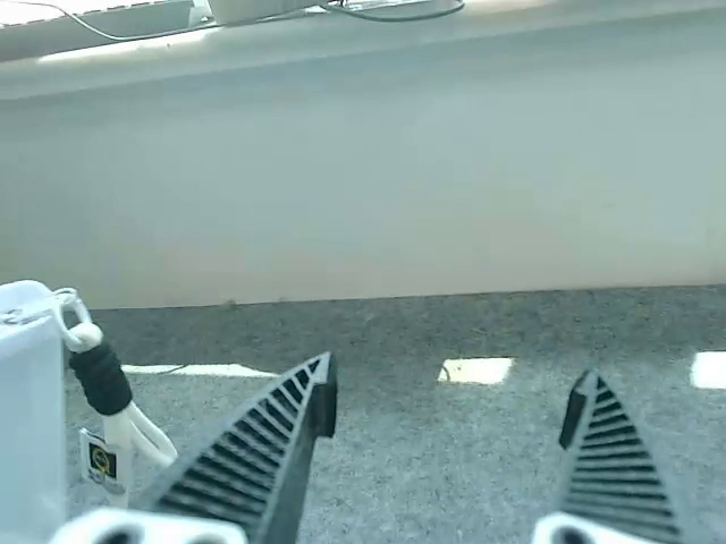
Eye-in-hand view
In camera coordinates, the pale wall at pixel (376, 170) has a depth of 18.1 inches.
The depth of the point at (515, 415) is 14.7 inches.
The distance between the camera and the point at (379, 303) comes out to 20.7 inches.
From the viewpoint of this photo, the point at (705, 509) is 11.5 inches away.
In this image, the depth of the point at (289, 262) is roughly 20.6 inches.
Taking depth into account, the pale wall at pixel (376, 170) and the point at (289, 262) are 5.3 inches apart.
